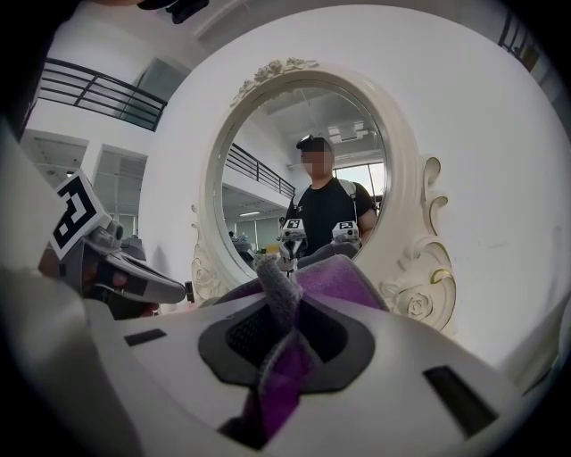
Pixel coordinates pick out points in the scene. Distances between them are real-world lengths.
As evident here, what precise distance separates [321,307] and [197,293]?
0.47m

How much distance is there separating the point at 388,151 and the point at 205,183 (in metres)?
0.46

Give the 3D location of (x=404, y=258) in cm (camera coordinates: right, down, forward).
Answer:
(16.9, 4.6, 15.9)

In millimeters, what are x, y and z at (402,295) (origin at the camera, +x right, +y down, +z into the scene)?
(170, 103, 153)

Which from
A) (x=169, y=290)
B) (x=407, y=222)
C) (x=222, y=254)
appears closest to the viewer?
(x=169, y=290)

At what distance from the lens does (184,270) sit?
42.5 centimetres

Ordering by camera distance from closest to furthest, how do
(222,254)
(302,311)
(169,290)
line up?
(302,311)
(169,290)
(222,254)

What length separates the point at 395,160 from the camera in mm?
161

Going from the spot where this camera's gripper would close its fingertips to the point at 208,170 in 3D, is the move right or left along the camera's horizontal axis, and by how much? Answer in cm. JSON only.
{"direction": "left", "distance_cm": 24.3}

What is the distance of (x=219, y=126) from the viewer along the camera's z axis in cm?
35.9

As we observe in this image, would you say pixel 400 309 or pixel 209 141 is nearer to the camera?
pixel 400 309

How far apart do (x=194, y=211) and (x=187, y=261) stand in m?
0.18

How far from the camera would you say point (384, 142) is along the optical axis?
18.0 centimetres

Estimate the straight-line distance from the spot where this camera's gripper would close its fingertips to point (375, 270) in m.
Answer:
0.15

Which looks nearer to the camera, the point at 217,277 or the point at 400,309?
the point at 400,309

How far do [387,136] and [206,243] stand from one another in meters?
0.47

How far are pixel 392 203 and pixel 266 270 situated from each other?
19.8cm

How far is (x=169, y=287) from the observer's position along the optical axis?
0.13 m

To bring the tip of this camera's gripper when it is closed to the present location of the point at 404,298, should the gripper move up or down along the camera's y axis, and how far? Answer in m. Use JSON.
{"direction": "down", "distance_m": 0.053}

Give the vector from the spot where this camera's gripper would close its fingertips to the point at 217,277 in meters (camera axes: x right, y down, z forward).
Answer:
(-0.188, 0.085, 0.229)

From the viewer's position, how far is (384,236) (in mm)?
175

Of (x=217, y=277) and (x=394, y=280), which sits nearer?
(x=394, y=280)

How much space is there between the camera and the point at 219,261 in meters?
0.31

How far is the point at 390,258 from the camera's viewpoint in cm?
16.8

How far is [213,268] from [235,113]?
487 mm

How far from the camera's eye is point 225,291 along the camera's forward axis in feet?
1.05

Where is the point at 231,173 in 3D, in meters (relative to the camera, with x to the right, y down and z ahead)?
(-1.440, -1.353, 3.157)
